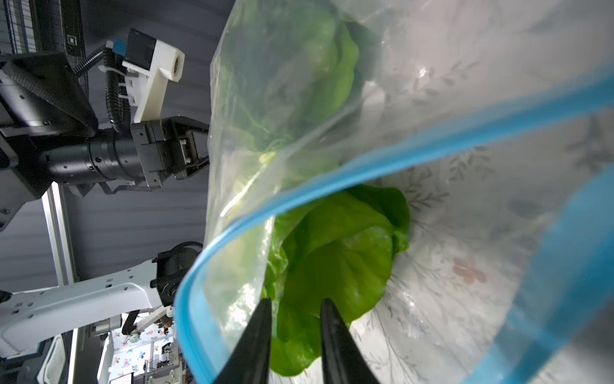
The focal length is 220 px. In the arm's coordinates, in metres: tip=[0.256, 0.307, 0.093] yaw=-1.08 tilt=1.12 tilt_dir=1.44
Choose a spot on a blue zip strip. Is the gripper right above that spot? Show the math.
Blue zip strip: pixel (540, 312)
Going straight down, the gripper lands at: (390, 286)
Gap right in the image ~ 0.056 m
Gap up in the image ~ 0.003 m
Image right, in the arm's axes = (cos(yaw), sin(yaw)) = (cos(-1.08), sin(-1.08)) = (0.471, -0.882)
Image up, in the arm's axes = (-sin(yaw), cos(yaw)) = (0.882, 0.471)
Move = gap right * image right + gap up * image up = 0.056 * (0.471, -0.882) + 0.003 * (0.882, 0.471) = (0.029, -0.048) m
Target = tip + move = (0.256, 0.307) + (0.029, -0.048) = (0.285, 0.259) m
Length of the move = sqrt(0.029**2 + (-0.048)**2) = 0.056 m
Lined up (within 0.02 m)? 0.056 >= 0.02, so no
